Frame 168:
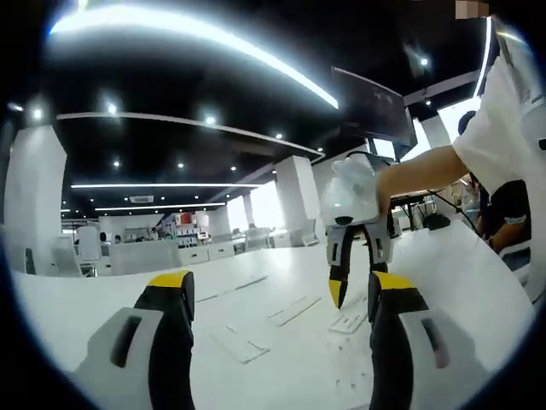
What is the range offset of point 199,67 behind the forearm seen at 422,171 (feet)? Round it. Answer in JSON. {"value_ft": 5}
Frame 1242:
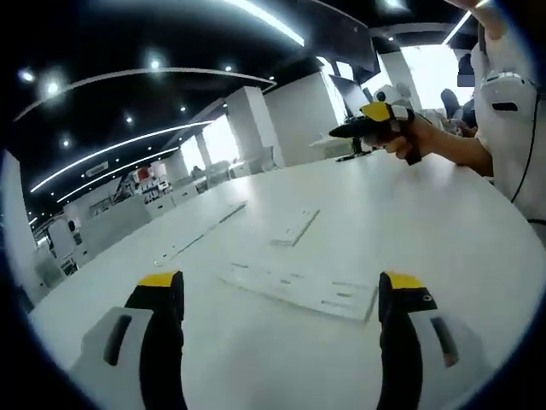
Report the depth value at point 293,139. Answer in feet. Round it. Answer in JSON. {"value_ft": 16}
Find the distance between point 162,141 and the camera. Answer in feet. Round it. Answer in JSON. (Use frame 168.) {"value_ft": 10}
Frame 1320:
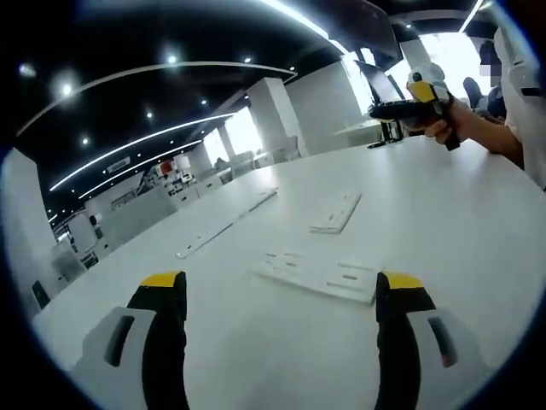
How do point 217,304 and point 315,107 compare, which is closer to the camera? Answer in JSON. {"value": "point 217,304"}
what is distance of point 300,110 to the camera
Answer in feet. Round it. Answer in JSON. {"value_ft": 16}
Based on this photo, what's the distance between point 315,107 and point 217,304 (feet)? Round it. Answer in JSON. {"value_ft": 17}
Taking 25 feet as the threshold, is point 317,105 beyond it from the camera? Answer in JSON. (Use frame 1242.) {"value": false}
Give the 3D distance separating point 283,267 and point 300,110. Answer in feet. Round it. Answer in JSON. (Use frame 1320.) {"value_ft": 18}
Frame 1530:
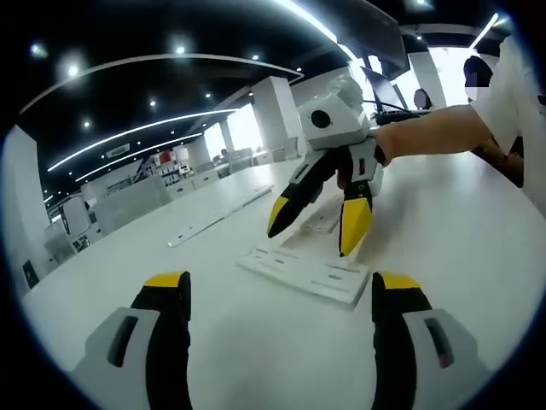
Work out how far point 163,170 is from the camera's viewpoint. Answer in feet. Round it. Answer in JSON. {"value_ft": 15}
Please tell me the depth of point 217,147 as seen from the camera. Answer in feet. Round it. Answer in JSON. {"value_ft": 18}
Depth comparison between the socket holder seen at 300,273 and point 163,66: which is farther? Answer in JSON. {"value": "point 163,66"}
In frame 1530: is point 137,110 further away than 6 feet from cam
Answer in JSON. {"value": true}
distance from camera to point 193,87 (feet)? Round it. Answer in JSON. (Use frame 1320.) {"value_ft": 10}
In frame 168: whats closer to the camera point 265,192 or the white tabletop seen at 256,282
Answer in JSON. {"value": "white tabletop seen at 256,282"}
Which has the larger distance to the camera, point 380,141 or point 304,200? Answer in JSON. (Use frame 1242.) {"value": "point 304,200"}
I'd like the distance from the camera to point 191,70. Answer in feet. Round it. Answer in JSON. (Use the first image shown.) {"value_ft": 6}
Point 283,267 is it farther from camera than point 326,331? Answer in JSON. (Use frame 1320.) {"value": true}
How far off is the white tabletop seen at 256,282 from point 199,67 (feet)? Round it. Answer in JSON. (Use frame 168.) {"value_ft": 8}
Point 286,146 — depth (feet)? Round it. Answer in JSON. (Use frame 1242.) {"value_ft": 17}
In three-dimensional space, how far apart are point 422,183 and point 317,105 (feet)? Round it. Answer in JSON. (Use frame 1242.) {"value_ft": 16}
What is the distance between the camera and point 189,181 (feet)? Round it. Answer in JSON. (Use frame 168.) {"value_ft": 15}
